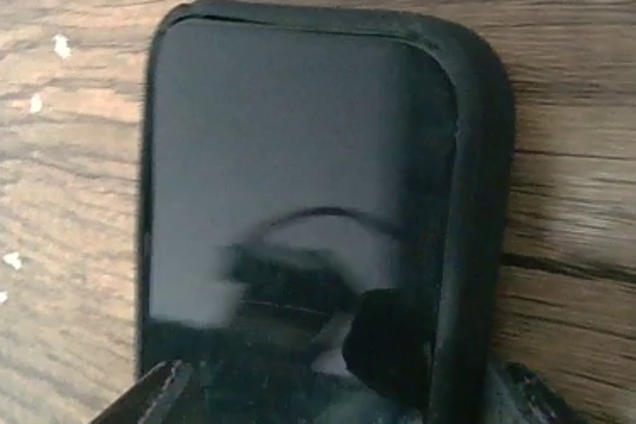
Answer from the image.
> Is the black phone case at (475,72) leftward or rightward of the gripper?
right
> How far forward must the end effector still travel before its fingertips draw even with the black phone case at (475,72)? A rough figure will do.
1 cm
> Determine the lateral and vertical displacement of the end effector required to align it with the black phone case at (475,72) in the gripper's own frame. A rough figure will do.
right 2 cm and up 5 cm
